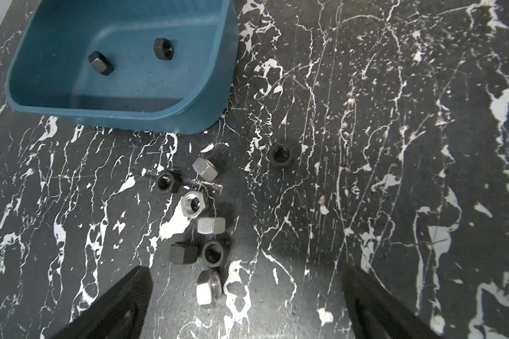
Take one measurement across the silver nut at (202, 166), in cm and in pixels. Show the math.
Physical span: about 2.3 cm
Endpoints: (196, 159), (214, 178)
Span in pixels = sqrt((214 - 196)^2 + (178 - 159)^2) = 26 px
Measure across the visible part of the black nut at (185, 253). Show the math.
Physical span: about 2.4 cm
Endpoints: (169, 253), (198, 253)
Span in pixels = 198 - 169 = 29 px
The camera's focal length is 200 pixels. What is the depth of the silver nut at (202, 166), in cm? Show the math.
Depth = focal length * physical span / span in pixels = 200 * 2.3 / 26 = 17.7 cm
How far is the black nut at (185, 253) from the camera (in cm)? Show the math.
Depth = focal length * physical span / span in pixels = 200 * 2.4 / 29 = 16.6 cm
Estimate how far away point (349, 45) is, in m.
0.202
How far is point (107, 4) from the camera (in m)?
0.276
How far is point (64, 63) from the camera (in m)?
0.270
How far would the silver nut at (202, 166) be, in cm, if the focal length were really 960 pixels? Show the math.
Depth = focal length * physical span / span in pixels = 960 * 2.3 / 26 = 84.9 cm
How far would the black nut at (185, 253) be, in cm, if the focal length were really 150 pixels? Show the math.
Depth = focal length * physical span / span in pixels = 150 * 2.4 / 29 = 12.4 cm
